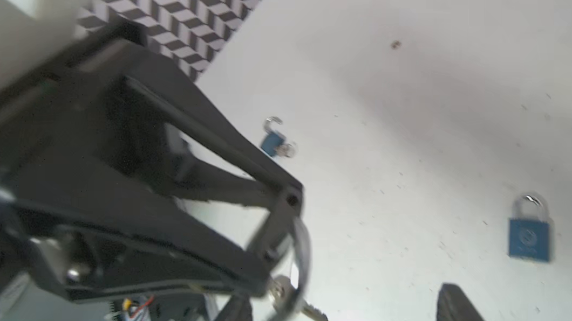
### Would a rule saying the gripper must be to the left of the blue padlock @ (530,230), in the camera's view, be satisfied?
yes

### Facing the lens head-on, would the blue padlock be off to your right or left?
left

